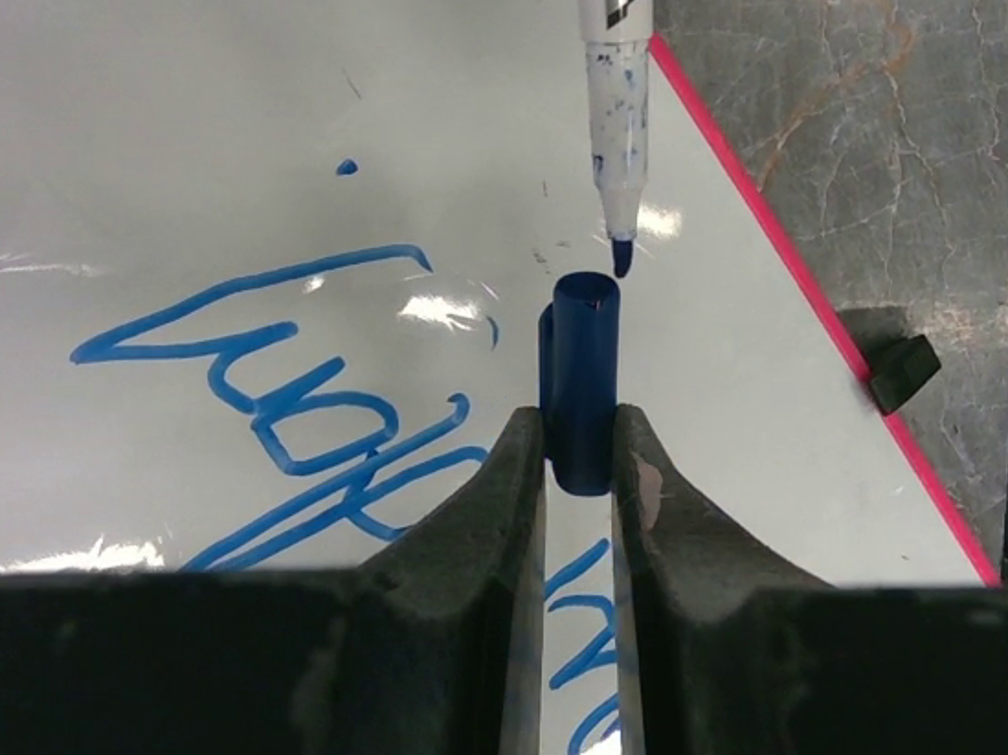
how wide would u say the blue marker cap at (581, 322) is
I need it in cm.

1.3 cm

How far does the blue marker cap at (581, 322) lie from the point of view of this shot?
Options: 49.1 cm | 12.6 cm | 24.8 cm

12.6 cm

